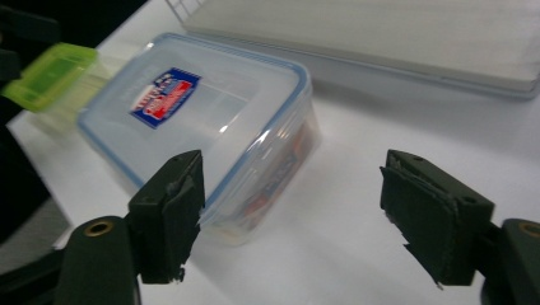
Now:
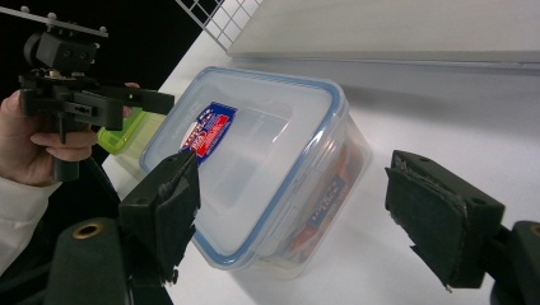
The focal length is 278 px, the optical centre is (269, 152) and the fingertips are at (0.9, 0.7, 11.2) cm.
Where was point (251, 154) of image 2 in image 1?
[214, 121]
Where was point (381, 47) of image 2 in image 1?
[337, 45]
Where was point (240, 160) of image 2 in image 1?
[202, 126]
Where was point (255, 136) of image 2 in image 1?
[219, 105]
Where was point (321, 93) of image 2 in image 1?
[289, 73]
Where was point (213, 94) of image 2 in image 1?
[173, 60]
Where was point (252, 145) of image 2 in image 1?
[217, 113]
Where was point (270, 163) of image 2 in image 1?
[235, 131]
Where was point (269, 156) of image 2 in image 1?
[234, 125]
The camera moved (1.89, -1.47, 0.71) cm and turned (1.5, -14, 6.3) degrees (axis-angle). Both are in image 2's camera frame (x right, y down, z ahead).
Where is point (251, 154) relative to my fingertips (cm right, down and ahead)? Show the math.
Match in image 1: (214, 121)
Lens distortion: small
Without the rotation = (214, 121) rotated by (-1.5, 14, -6.3) degrees = (280, 131)
Parallax in x = 280 - 251 = 29 px
Pixels from centre = 280 - 269 = 11 px
Depth = (focal length × move right - pixels from centre × move ahead) / parallax = (278 × 1.89 - 11 × 0.71) / 29 = (525.42 - 7.81) / 29 = 517.61 / 29 = 17.8 cm
Right of the camera = (x - centre x) × depth / focal length = (251 - 269) × 17.8 / 278 = -1.2 cm
Down from the camera = (y - centre y) × depth / focal length = (154 - 152) × 17.8 / 278 = 0.1 cm
Offset = (right, down, depth) - fingertips = (-1.2, 0.1, 17.8) - (0.9, 0.7, 11.2) = (-2.1, -0.6, 6.6) cm
Between the fingers? no
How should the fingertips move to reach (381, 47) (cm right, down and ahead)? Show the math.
Match in image 1: (337, 45)
Lens distortion: small
Without the rotation = (337, 45) rotated by (-1.5, 14, -6.3) degrees = (400, 33)
Parallax in x = 400 - 381 = 19 px
Pixels from centre = 400 - 269 = 131 px
Depth = (focal length × move right - pixels from centre × move ahead) / parallax = (278 × 1.89 - 131 × 0.71) / 19 = (525.42 - 93.01) / 19 = 432.41 / 19 = 22.8 cm
Right of the camera = (x - centre x) × depth / focal length = (381 - 269) × 22.8 / 278 = 9.2 cm
Down from the camera = (y - centre y) × depth / focal length = (47 - 152) × 22.8 / 278 = -8.6 cm
Offset = (right, down, depth) - fingertips = (9.2, -8.6, 22.8) - (0.9, 0.7, 11.2) = (8.3, -9.3, 11.6) cm
Between the fingers? no
